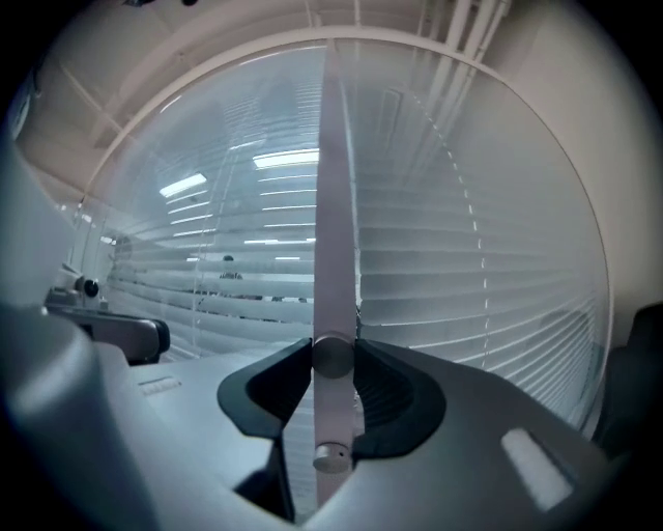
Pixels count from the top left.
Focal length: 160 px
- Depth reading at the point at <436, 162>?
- 17.8 centimeters
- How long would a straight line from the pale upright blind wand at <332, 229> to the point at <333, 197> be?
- 2.7 centimeters
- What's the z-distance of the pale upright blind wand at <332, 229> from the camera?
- 11.5 centimeters
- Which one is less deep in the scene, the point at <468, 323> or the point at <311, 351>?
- the point at <311, 351>
